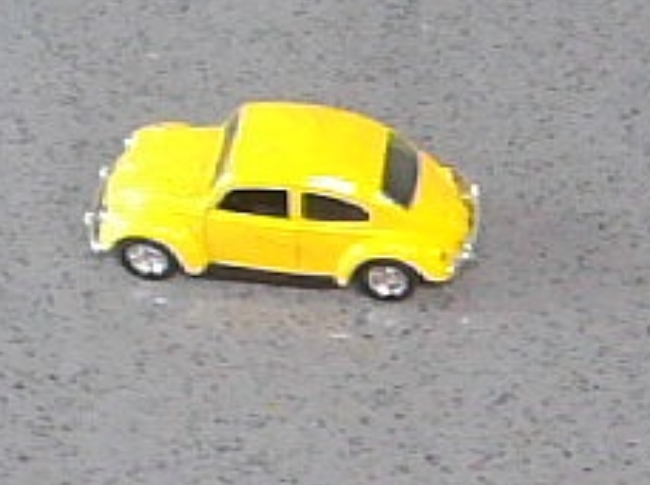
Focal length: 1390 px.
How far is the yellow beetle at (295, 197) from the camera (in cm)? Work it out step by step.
Actual span ~ 10.6 cm
Edges: (103, 181), (474, 212)
Span in pixels = sqrt((474 - 103)**2 + (212 - 181)**2) = 372 px
Depth = focal length * actual span / span in pixels = 1390 * 10.6 / 372 = 39.6 cm
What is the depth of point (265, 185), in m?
0.38
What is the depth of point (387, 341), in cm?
39.5
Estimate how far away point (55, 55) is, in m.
0.47
